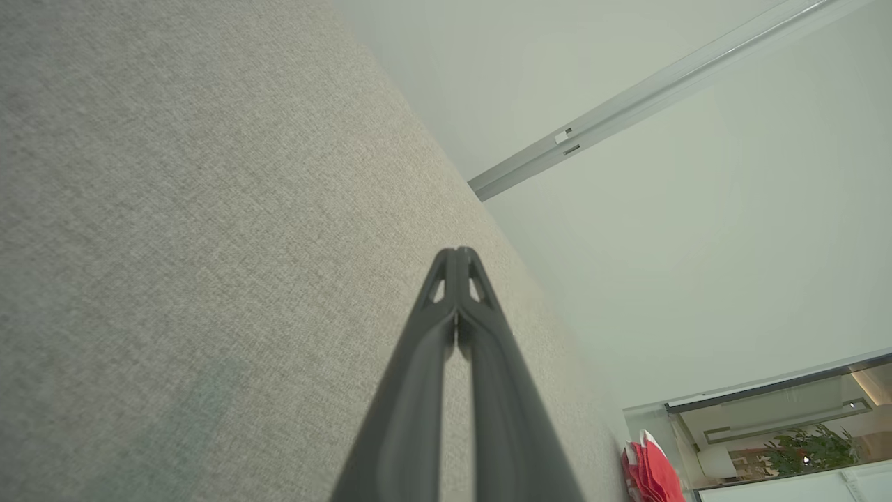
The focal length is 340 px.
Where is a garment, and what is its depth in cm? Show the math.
Position in the image: (651, 473)
Endpoints: (624, 476), (671, 464)
Apparent span = √((671 - 624)² + (476 - 464)²) = 49 px
True span ≈ 6.5 cm
Distance = focal length × true span / apparent span = 340 × 6.5 / 49 = 45.1 cm
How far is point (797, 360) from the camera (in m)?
0.920
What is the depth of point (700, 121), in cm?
62.9
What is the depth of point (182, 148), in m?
0.154
